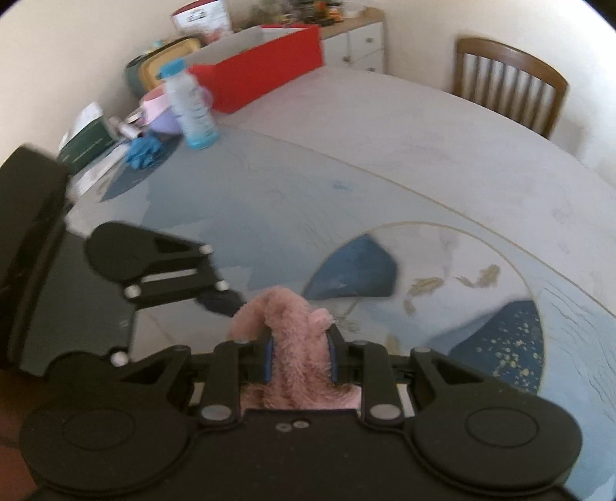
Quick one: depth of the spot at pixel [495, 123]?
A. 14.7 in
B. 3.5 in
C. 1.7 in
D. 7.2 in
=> A. 14.7 in
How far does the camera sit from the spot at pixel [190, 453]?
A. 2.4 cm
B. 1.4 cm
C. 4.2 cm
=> C. 4.2 cm
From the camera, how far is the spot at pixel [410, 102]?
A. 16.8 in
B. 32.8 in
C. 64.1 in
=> A. 16.8 in
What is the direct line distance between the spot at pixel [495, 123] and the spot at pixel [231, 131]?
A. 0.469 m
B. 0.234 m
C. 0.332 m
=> A. 0.469 m
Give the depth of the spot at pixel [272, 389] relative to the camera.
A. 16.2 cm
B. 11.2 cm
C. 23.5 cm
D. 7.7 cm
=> B. 11.2 cm
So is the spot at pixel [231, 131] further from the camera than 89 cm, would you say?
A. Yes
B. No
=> B. No
